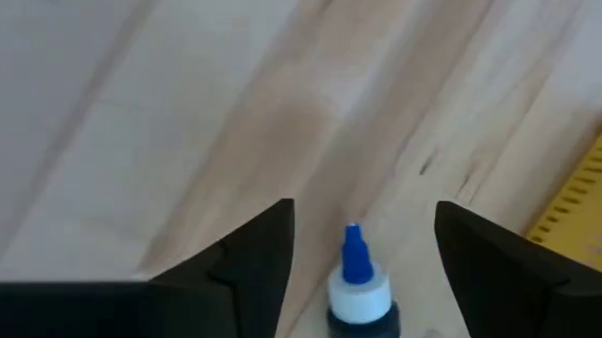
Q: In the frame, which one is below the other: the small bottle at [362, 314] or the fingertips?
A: the small bottle at [362, 314]
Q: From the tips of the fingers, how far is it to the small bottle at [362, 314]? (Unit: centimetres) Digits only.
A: 6.1
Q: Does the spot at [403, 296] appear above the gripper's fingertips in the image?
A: no
